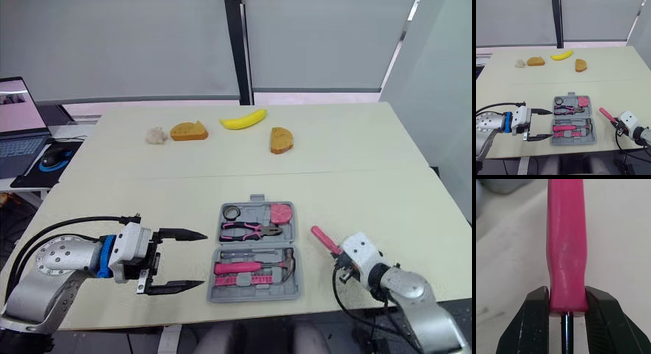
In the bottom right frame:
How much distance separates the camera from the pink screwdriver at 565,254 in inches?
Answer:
~4 inches
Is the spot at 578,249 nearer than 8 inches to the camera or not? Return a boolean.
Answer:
true
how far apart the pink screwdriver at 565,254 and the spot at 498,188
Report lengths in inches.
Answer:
~3 inches
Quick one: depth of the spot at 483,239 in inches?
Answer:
~6 inches
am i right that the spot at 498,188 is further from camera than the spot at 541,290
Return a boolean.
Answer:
true
